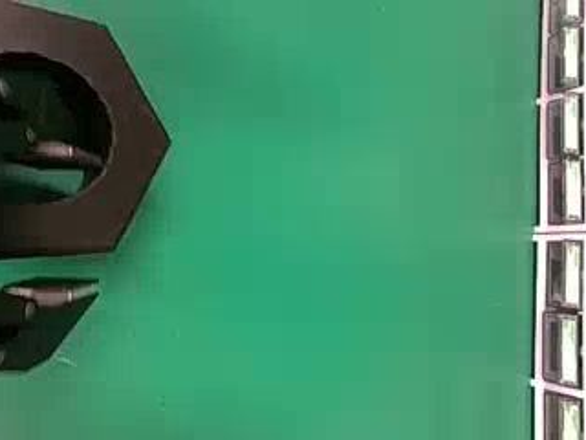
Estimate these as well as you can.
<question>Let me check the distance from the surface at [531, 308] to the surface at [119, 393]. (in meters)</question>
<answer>They're about 0.454 m apart.</answer>
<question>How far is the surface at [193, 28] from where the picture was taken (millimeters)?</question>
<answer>Close to 224 mm.</answer>
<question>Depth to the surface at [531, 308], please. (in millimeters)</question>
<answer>The camera is 468 mm from the surface at [531, 308].</answer>
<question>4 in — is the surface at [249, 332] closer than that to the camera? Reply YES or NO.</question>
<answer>NO</answer>
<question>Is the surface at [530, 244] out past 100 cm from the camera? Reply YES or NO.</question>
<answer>NO</answer>
